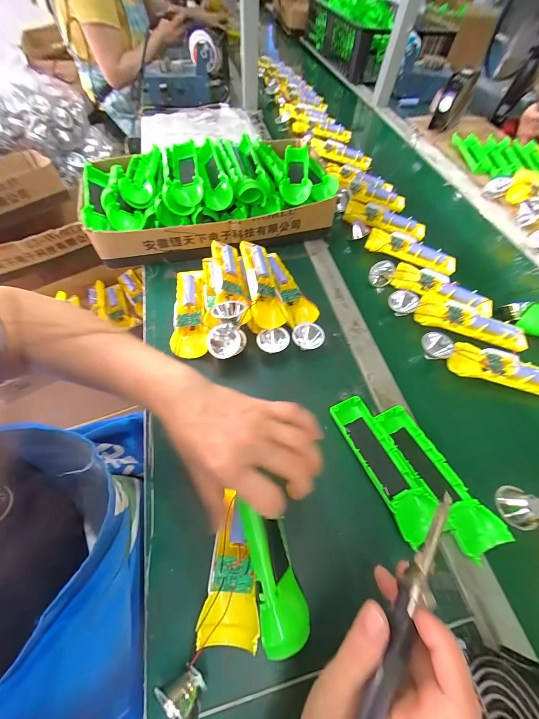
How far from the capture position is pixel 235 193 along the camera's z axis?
44.7 cm

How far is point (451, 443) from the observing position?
17.01 inches

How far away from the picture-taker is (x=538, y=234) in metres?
0.552

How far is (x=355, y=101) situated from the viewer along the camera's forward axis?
1.116 m

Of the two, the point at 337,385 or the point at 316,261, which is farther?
the point at 316,261

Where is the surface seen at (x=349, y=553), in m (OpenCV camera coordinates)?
(0.083, 0.200, 0.280)

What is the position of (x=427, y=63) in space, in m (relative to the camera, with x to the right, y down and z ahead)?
(0.553, -1.037, 0.954)

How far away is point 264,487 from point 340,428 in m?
0.151

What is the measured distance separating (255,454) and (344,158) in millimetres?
793

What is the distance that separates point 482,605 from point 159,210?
641mm

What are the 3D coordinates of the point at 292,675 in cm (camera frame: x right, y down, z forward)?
(2.0, 27.3, 23.6)

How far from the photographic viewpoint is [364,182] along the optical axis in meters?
0.617

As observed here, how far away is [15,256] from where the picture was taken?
0.580 m

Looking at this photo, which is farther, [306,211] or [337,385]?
[306,211]

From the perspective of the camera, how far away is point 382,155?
3.779ft

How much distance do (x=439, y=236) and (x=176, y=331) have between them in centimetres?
88.0

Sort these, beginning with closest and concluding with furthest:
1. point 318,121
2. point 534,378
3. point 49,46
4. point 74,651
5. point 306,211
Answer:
1. point 74,651
2. point 534,378
3. point 306,211
4. point 318,121
5. point 49,46

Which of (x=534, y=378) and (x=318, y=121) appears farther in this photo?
(x=318, y=121)

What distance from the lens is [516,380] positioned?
38.0cm

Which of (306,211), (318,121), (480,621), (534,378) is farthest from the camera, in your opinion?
(318,121)

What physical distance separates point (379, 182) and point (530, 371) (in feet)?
1.648

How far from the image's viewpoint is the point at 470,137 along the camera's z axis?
2.502 feet

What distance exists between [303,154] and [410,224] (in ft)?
0.829
